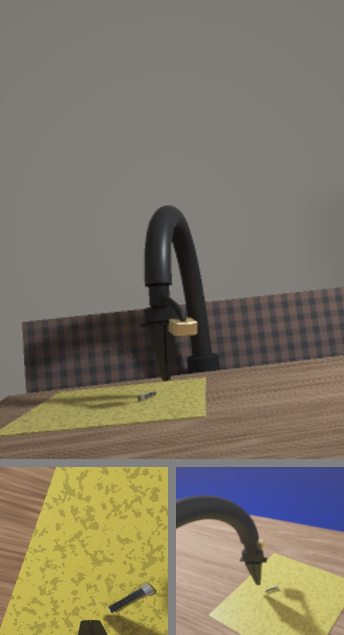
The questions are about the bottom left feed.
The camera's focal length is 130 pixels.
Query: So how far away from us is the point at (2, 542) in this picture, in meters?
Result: 0.114 meters
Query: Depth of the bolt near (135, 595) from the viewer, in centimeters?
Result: 12.8 centimeters
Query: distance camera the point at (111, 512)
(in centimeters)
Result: 11.4 centimeters
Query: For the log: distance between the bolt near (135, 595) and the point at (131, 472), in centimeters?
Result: 11.2 centimeters
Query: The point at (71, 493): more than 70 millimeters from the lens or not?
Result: Yes
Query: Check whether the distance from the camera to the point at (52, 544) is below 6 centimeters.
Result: No
